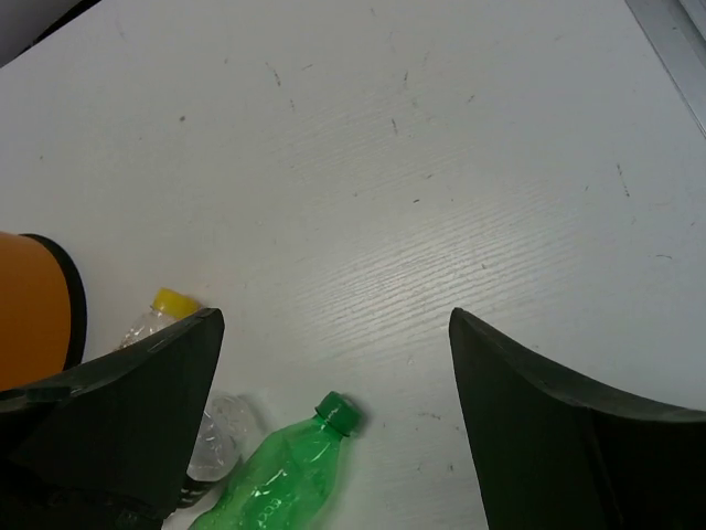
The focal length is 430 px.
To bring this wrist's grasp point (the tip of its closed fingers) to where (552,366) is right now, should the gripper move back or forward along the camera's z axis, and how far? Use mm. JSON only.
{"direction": "back", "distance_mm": 55}

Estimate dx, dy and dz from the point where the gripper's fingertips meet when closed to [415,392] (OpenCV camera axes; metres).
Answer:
(0.051, 0.071, 0.164)

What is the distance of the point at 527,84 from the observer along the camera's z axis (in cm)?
32.3

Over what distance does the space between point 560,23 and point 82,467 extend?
39.0 centimetres

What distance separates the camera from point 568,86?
0.31 meters

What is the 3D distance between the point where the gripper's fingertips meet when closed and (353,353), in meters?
0.19

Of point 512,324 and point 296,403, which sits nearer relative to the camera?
point 512,324

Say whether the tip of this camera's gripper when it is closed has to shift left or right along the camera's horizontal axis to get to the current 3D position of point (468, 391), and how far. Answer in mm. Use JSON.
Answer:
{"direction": "right", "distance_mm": 40}

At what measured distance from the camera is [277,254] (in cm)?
37.4

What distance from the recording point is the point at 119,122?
1.545 ft

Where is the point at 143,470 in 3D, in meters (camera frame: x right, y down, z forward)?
(-0.047, 0.045, 0.096)

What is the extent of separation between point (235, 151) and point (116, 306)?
0.20 metres

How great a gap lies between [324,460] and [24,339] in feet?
0.97

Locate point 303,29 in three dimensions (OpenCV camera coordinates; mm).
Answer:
(-47, -229, 405)

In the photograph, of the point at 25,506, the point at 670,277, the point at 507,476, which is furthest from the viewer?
the point at 670,277

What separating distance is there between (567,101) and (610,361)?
0.18m

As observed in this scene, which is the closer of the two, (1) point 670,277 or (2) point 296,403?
(1) point 670,277

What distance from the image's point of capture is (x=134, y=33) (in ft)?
1.60

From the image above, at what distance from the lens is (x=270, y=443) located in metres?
0.32

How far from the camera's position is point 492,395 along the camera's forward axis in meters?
0.11

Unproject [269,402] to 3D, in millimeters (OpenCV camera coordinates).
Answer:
(-68, 107, 352)

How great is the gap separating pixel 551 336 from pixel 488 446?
0.20 metres

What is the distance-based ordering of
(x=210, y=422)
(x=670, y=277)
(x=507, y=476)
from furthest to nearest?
1. (x=210, y=422)
2. (x=670, y=277)
3. (x=507, y=476)

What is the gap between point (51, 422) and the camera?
0.219 ft

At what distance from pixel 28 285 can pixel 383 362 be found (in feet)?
1.12

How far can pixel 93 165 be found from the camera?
0.47 meters
